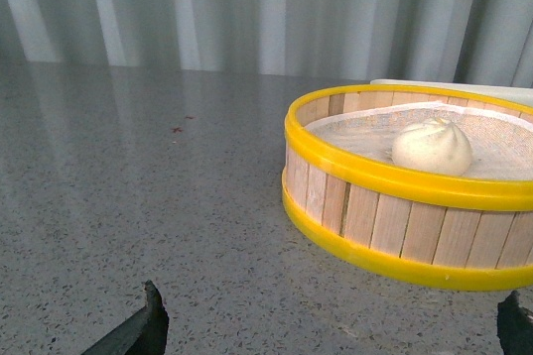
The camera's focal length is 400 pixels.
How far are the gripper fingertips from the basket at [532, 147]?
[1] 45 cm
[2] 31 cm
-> 2
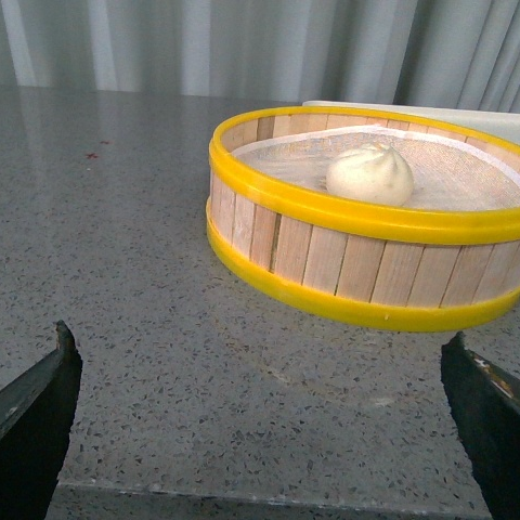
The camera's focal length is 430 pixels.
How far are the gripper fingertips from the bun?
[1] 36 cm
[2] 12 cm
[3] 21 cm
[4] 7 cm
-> 3
